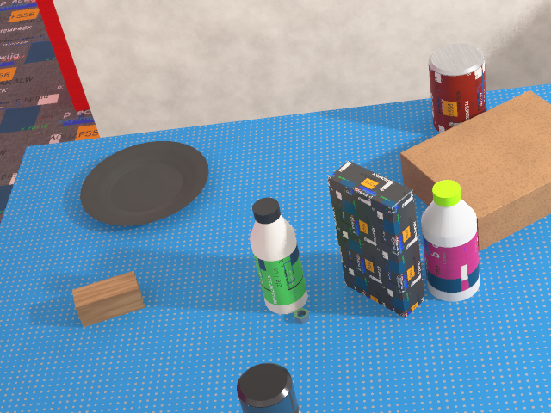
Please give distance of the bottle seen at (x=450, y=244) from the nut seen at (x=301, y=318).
0.6 ft.

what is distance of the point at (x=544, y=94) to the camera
4.8 ft.

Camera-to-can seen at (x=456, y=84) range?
4.4 ft.

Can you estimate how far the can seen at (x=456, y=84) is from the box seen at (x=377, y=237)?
1.1 ft.

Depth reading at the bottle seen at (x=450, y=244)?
3.7 ft.

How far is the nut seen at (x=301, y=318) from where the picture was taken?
3.9 ft.

